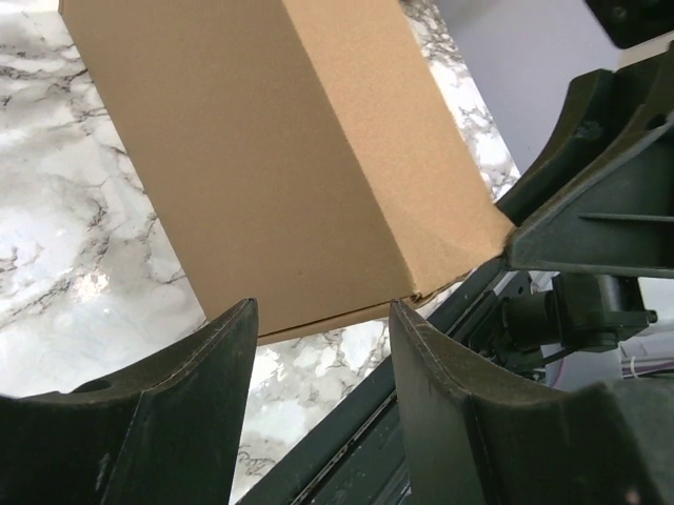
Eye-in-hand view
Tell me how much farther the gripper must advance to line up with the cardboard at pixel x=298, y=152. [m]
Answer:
Roughly 0.064 m
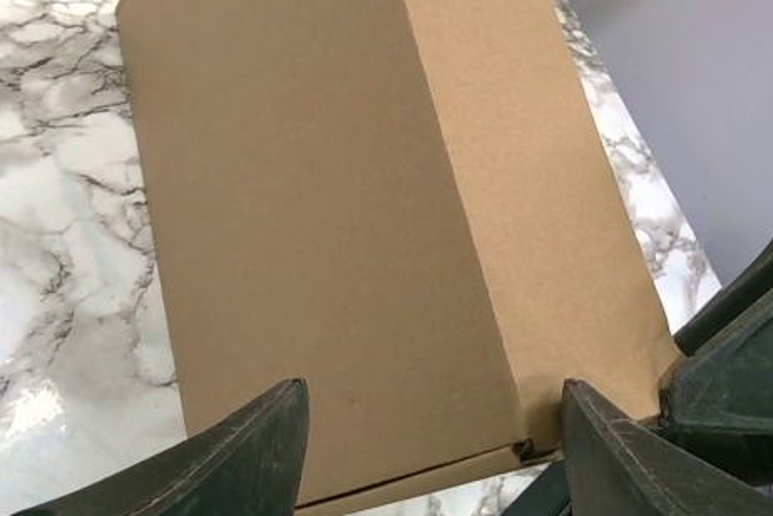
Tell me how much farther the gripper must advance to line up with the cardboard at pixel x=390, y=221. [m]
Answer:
Roughly 0.049 m
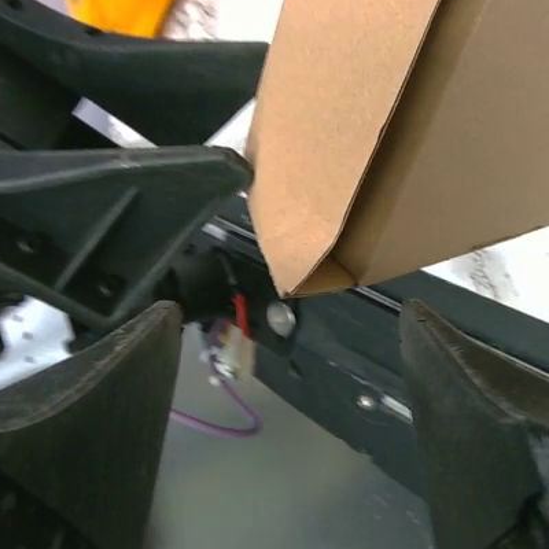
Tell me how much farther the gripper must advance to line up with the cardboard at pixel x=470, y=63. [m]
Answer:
Roughly 0.029 m
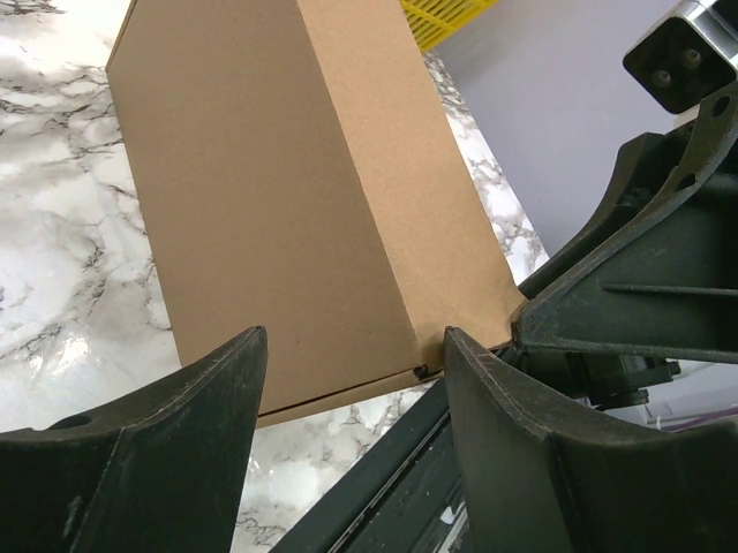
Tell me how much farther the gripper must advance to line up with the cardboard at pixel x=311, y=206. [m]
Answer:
Roughly 0.052 m
